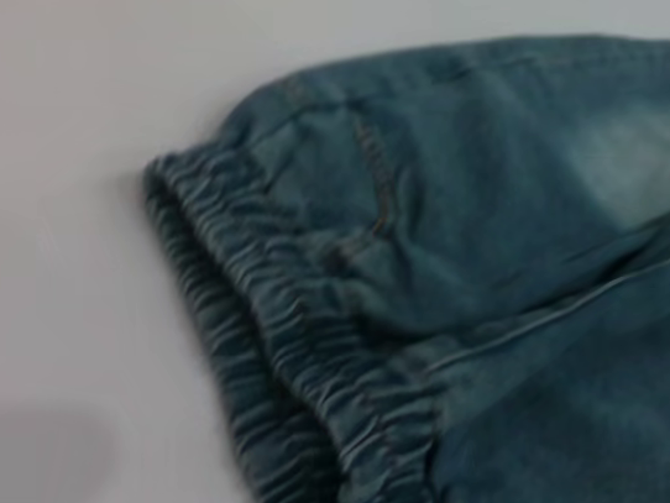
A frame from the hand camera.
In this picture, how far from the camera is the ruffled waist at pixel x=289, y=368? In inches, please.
about 10.9 in

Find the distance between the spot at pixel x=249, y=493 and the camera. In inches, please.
about 10.3 in

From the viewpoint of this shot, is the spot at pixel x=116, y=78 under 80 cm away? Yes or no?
yes

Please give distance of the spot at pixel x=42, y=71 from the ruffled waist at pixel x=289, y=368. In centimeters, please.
about 17.1 cm

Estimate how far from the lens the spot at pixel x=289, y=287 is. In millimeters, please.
about 287 mm

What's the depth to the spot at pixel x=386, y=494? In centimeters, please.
about 25.9 cm

